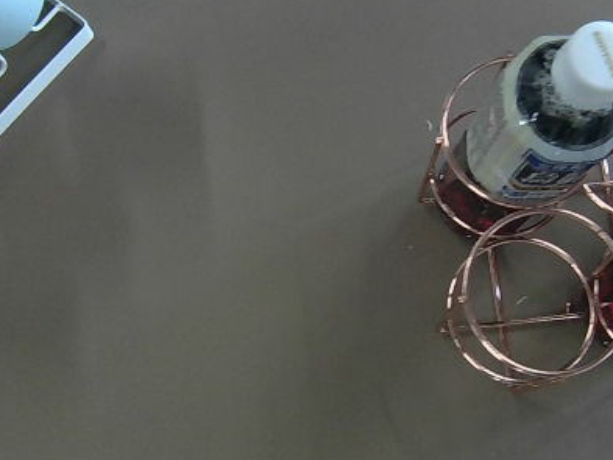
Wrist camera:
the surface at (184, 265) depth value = 49 centimeters
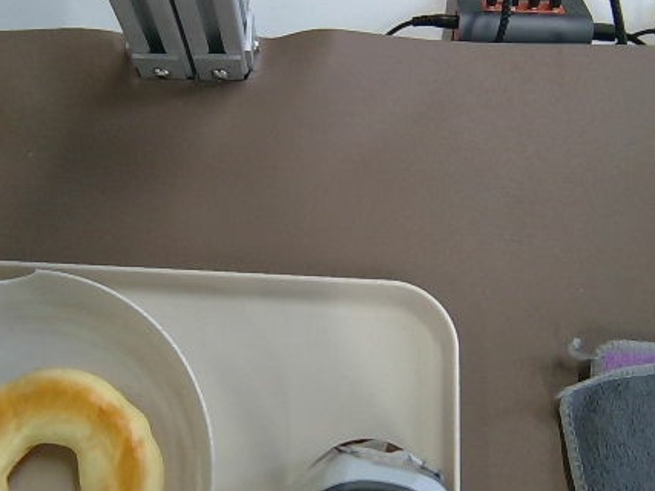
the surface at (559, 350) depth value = 36 centimeters
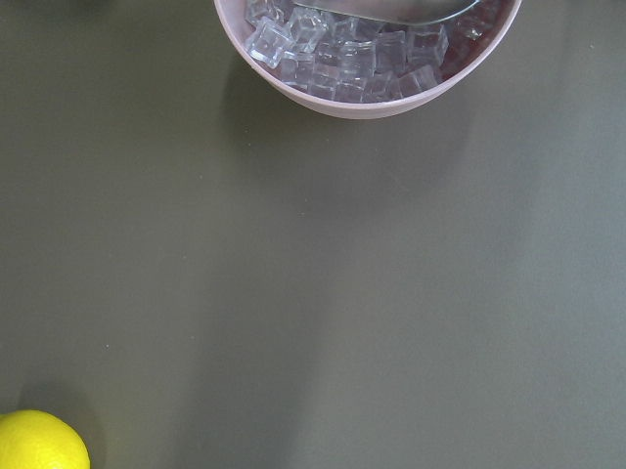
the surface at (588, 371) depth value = 33 centimeters
